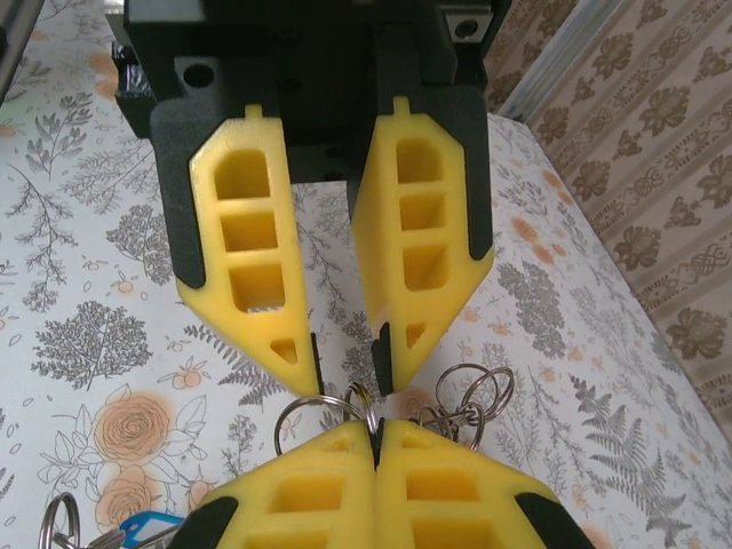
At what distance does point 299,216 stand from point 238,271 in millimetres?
329

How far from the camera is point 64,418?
9.69 inches

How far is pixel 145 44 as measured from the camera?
93 millimetres

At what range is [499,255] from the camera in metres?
0.517

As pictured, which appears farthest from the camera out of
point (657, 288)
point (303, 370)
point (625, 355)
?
point (657, 288)

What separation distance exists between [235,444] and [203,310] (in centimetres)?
21.4

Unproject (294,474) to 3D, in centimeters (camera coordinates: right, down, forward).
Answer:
(-1.2, 3.2, 7.1)

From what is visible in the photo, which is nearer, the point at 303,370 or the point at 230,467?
the point at 303,370

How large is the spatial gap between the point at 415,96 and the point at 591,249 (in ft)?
1.974

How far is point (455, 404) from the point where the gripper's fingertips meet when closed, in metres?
0.290

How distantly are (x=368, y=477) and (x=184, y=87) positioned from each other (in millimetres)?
85

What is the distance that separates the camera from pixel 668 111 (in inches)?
24.35

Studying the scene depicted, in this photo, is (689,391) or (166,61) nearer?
(166,61)

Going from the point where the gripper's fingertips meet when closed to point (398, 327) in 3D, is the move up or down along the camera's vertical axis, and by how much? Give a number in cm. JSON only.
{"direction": "up", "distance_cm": 2.3}

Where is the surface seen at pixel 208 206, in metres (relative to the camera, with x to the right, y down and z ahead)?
(-0.033, -0.014, 0.091)

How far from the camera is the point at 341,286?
1.276ft

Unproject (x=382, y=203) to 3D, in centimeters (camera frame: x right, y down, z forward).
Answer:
(0.3, -1.6, 10.1)

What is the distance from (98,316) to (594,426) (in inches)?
16.75

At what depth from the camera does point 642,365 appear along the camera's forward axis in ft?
1.665

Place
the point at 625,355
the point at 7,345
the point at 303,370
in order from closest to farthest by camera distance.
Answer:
the point at 303,370
the point at 7,345
the point at 625,355

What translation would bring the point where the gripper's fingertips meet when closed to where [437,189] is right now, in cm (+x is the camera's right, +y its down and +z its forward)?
(1.4, -5.5, 0.8)

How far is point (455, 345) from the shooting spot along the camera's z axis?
40.4 cm

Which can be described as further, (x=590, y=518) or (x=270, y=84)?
(x=590, y=518)

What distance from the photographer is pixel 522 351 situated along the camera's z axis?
1.431 ft

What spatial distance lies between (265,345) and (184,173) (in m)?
0.039

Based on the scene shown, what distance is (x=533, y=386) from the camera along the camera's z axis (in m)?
0.415

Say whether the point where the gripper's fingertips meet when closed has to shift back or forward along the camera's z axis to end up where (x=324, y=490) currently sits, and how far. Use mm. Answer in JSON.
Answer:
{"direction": "back", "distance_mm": 21}
